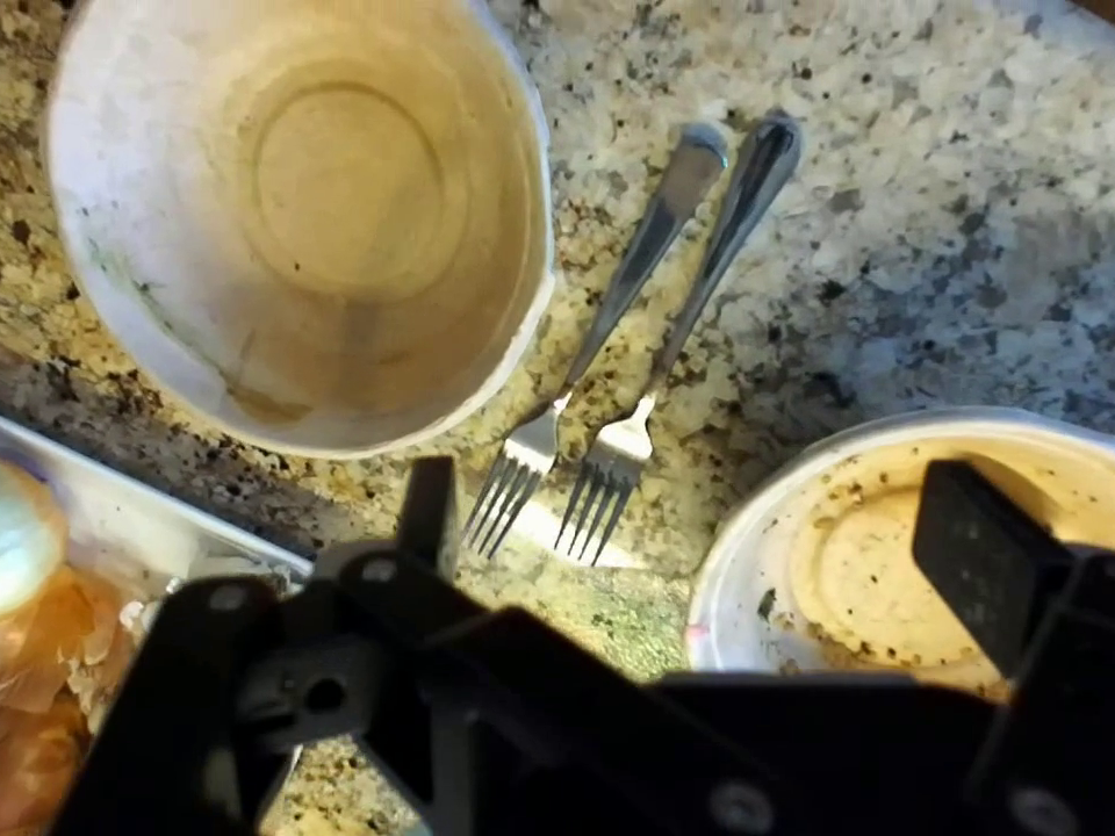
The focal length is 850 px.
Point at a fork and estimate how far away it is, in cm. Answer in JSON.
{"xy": [621, 448], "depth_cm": 39.4}
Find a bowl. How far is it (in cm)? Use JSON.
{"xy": [296, 141], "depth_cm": 36.5}
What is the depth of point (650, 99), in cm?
33.8
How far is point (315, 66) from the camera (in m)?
0.35
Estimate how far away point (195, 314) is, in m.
0.38
